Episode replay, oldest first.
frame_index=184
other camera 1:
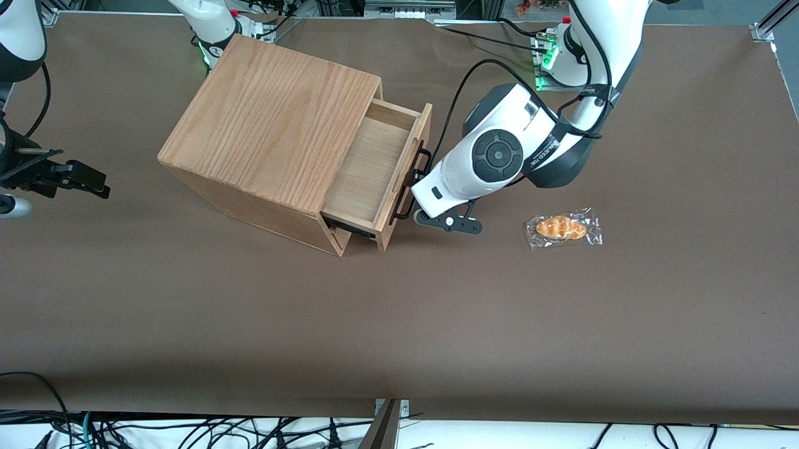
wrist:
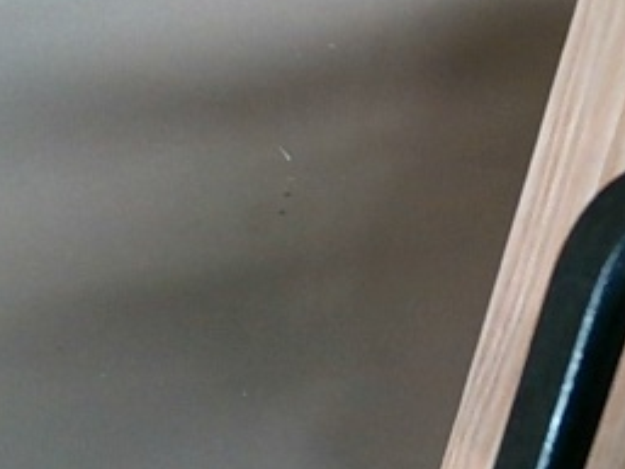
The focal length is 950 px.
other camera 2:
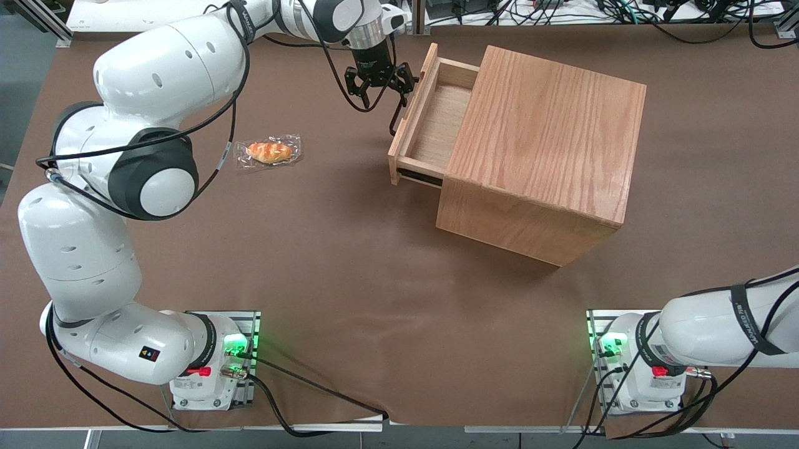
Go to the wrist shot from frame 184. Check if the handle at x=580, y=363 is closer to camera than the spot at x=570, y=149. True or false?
True
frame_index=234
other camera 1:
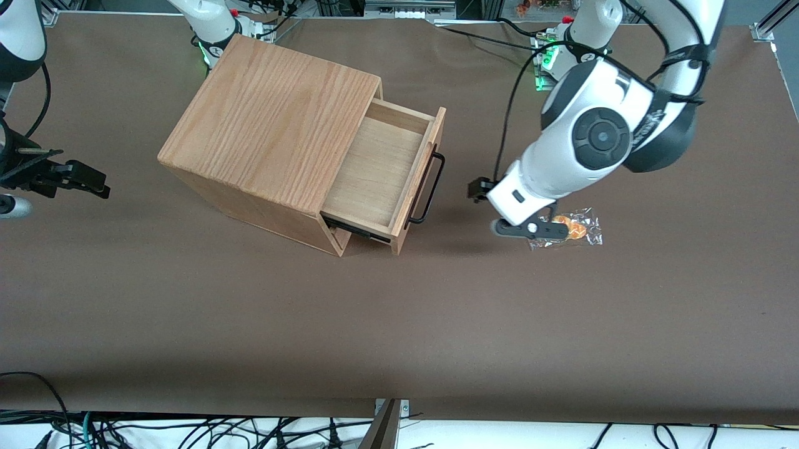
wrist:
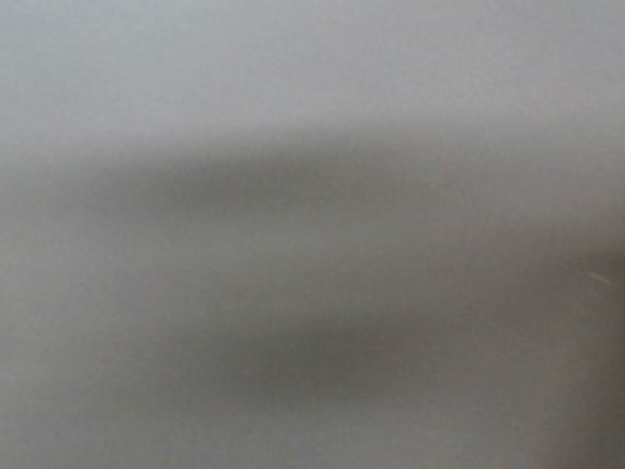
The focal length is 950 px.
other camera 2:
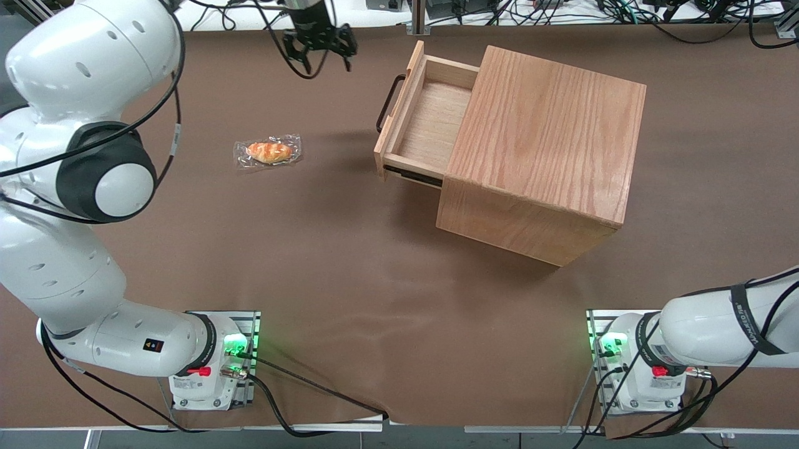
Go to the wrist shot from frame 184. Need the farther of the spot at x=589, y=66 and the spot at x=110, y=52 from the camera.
The spot at x=110, y=52 sits farther back.
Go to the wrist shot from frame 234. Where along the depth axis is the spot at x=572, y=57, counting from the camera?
I'd say 447 mm.
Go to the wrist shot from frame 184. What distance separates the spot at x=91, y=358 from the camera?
The spot at x=91, y=358 sits about 380 mm away.
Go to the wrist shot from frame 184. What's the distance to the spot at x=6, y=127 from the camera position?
Estimated at 344 mm.
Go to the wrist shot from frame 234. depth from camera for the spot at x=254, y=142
It's about 438 mm away.
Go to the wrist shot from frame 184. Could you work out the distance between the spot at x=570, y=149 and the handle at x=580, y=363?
~93 mm
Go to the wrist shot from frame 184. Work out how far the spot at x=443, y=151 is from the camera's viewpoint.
I'd say 387 mm.
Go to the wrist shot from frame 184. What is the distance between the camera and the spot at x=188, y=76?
353 mm from the camera.
